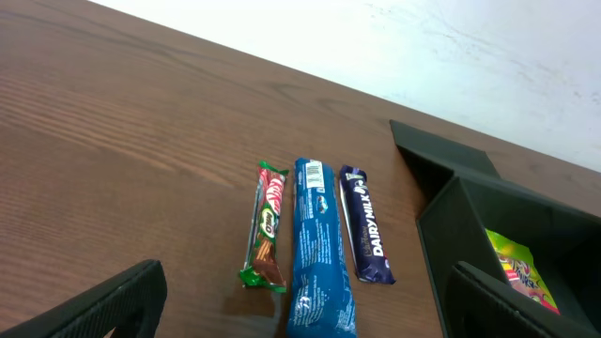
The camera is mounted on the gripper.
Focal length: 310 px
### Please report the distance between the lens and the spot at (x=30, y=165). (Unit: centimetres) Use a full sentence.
From the viewpoint of this photo, the spot at (x=30, y=165) is 26.5 centimetres away.

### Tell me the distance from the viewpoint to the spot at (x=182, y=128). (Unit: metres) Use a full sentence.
In camera coordinates, the spot at (x=182, y=128) has a depth of 0.365 metres.

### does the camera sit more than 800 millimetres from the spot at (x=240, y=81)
nope

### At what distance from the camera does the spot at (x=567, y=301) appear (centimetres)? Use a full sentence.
In camera coordinates, the spot at (x=567, y=301) has a depth of 34.2 centimetres.

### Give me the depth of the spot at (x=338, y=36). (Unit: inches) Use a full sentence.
The estimated depth of the spot at (x=338, y=36) from the camera is 22.1 inches.

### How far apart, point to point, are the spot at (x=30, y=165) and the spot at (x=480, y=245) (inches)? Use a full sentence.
The spot at (x=480, y=245) lies at a distance from the spot at (x=30, y=165) of about 15.7 inches.

